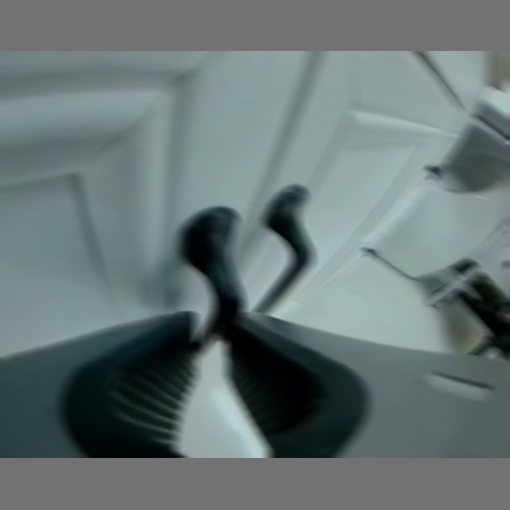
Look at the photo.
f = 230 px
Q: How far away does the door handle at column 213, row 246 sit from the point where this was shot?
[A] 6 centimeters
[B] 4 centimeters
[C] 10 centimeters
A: C
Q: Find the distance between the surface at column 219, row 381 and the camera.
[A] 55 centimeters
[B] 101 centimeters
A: A
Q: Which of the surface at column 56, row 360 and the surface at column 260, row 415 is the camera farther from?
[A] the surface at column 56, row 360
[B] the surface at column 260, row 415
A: B
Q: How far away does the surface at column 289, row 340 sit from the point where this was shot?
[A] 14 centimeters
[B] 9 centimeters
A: B
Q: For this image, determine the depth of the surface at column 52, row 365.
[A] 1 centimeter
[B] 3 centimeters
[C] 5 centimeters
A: C
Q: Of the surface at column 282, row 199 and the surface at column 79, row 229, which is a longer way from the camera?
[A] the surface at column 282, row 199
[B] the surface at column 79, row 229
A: A
